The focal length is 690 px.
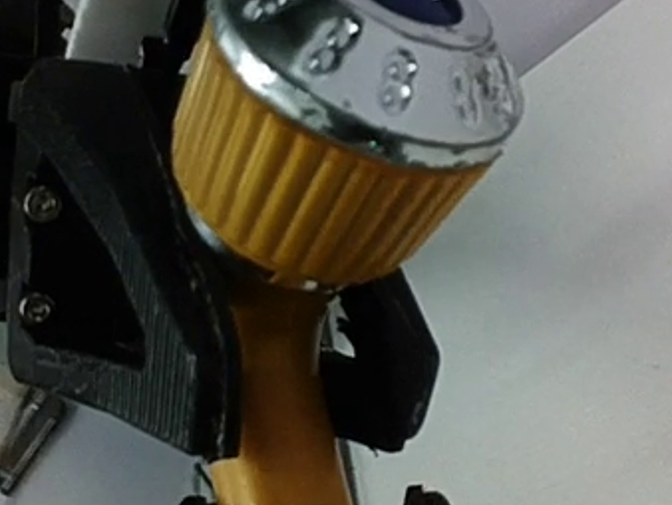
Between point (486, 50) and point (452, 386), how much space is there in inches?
16.17

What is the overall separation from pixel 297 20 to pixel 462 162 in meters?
0.023

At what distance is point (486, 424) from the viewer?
0.425m

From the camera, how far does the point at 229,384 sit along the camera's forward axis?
0.283 ft

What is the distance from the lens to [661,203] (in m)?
0.431

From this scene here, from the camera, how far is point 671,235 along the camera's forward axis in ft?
1.351

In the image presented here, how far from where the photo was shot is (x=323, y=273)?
8.4 centimetres

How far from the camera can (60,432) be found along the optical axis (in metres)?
0.780

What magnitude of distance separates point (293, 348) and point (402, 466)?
381 mm

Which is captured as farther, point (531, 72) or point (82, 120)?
point (531, 72)

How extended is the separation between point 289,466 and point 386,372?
41 millimetres

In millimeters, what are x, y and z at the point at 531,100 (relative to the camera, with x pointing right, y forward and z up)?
(180, 597, 136)

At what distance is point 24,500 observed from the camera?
2.422 feet

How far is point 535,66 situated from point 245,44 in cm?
64.7

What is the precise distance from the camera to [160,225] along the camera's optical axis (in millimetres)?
96

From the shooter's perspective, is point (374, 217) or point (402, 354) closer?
point (374, 217)

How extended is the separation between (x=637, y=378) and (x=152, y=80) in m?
0.343

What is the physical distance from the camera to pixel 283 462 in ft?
0.285

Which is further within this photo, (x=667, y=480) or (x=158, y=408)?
(x=667, y=480)

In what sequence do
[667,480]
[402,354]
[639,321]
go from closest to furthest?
[402,354]
[667,480]
[639,321]

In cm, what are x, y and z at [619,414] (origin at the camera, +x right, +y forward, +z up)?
(16.2, 36.5, -9.5)

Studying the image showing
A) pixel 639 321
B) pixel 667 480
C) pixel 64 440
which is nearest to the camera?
pixel 667 480

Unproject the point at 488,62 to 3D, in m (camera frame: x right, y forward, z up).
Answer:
(0.017, 0.074, 0.021)
